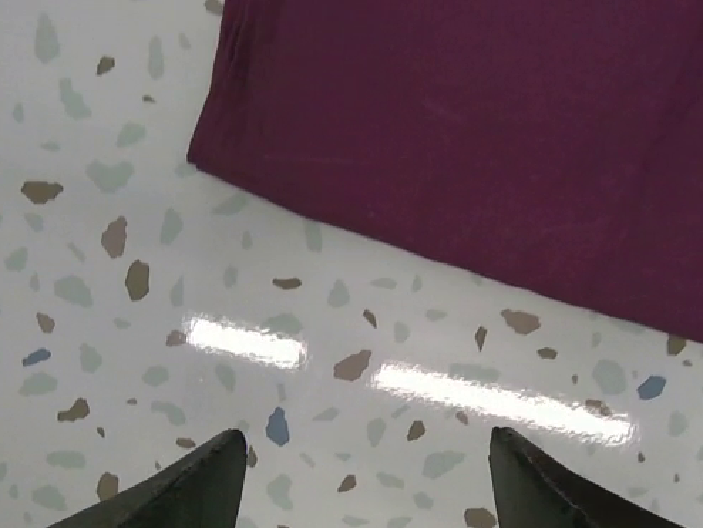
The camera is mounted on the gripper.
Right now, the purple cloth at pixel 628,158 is 20.0 cm from the gripper tips.
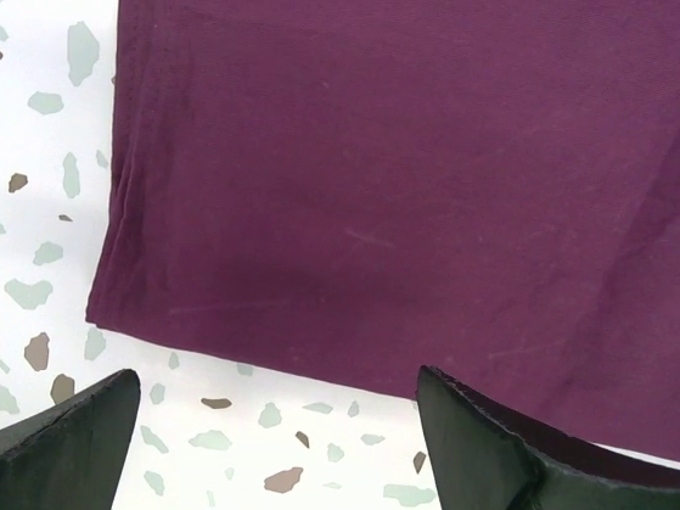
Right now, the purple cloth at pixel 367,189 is 8.3 cm from the gripper tips.
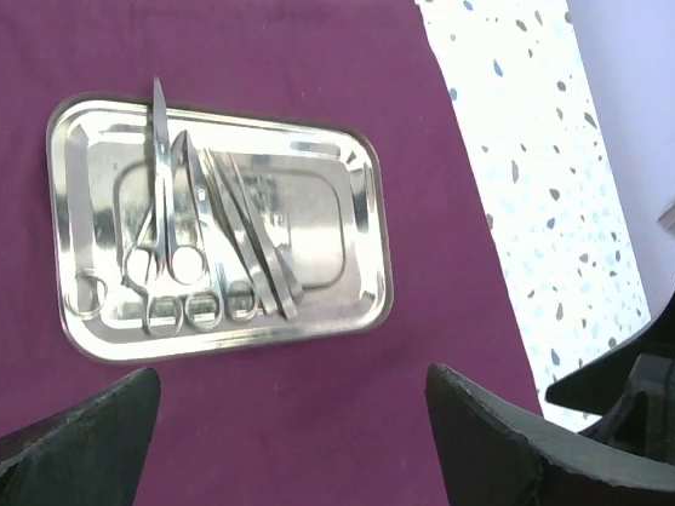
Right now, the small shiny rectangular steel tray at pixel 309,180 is 24.9 cm from the gripper tips.
